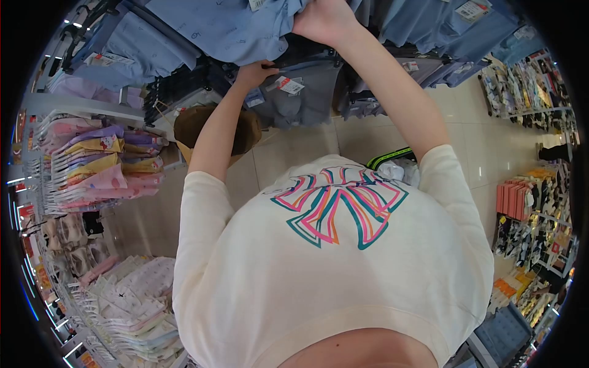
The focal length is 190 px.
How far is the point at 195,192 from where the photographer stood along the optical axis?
240 millimetres

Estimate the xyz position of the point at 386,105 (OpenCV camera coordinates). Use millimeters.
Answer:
(127, -122, 225)

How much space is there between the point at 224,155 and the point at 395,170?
0.868m

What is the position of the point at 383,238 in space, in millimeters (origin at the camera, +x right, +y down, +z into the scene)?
(88, 47, 173)

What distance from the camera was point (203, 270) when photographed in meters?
0.166

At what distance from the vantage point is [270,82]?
425mm

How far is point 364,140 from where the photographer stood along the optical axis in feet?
4.167

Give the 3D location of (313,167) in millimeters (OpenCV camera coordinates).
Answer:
(30, -44, 345)

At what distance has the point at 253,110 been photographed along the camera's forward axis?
56.1 centimetres

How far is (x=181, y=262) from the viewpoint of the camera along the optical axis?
177 millimetres

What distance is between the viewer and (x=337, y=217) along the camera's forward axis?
201mm

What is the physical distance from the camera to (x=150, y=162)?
32.16 inches

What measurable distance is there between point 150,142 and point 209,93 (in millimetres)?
697

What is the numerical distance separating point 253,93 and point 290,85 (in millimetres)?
102

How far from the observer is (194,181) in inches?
9.77
